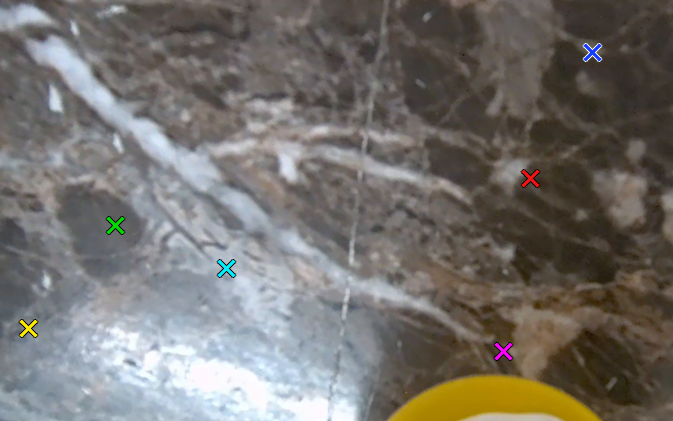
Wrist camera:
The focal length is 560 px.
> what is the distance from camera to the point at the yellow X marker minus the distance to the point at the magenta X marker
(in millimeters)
31 mm
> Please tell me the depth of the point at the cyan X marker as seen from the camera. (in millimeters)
115 mm
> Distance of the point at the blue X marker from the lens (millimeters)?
86 mm
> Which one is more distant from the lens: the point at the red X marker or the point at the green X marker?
the point at the green X marker
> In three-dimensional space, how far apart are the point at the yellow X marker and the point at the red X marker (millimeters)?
104 mm
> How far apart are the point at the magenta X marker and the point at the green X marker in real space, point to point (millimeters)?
77 mm
